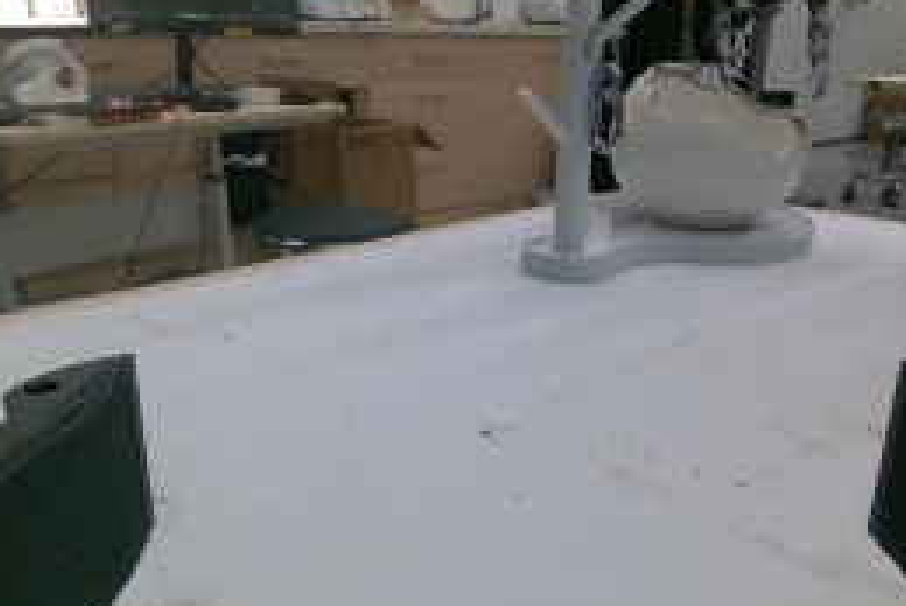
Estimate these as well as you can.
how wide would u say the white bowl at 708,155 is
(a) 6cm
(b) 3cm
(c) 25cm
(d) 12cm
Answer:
(d) 12cm
